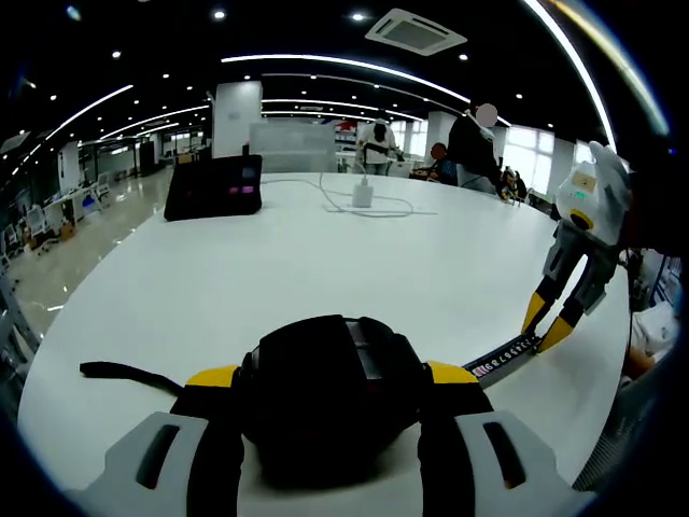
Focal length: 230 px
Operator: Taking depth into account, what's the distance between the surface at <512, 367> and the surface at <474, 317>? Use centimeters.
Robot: approximately 8.5 centimeters
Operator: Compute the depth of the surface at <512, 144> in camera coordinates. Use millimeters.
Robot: approximately 4288 millimeters
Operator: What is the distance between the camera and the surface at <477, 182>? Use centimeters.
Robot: approximately 124.0 centimeters
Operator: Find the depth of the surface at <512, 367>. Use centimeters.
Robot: approximately 14.3 centimeters
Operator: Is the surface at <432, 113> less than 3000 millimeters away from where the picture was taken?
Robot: no
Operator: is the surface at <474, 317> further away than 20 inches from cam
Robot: no
